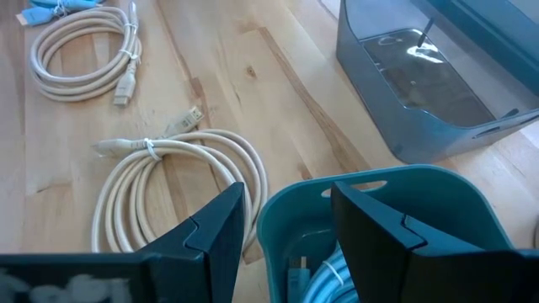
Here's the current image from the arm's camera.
The remaining forward travel before the fingers are even with the blue bin located at (x=438, y=195) is 7.7 centimetres.
With the gripper as reference, the blue bin located at (x=438, y=195) sits to the right.
